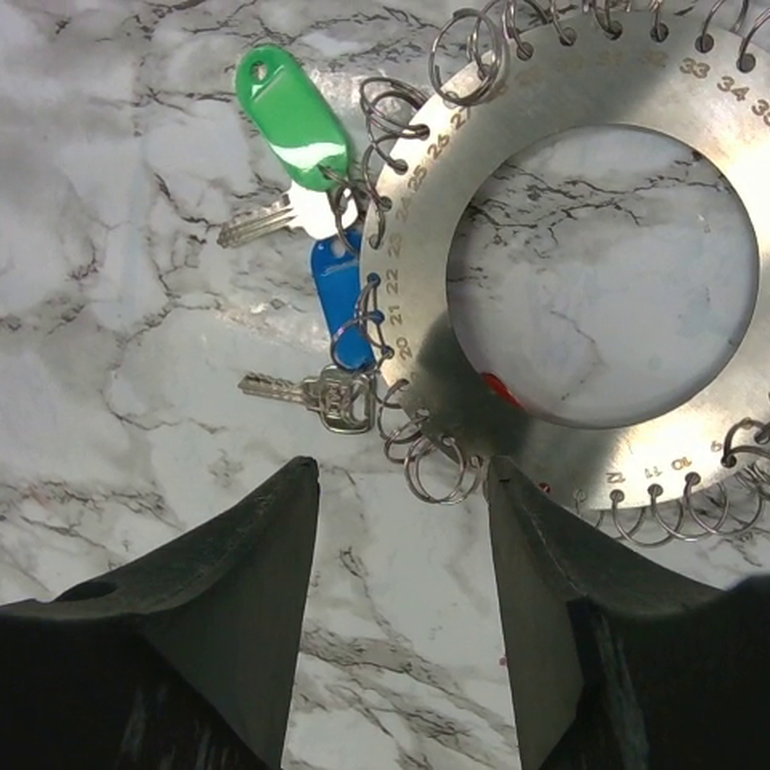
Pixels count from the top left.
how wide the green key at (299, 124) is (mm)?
23 mm.

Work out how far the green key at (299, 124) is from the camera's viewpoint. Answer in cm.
19.5 cm.

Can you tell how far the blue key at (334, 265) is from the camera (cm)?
20.8 cm.

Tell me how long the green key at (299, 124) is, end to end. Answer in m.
0.045 m.

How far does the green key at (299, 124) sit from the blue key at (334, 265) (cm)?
4.5 cm.

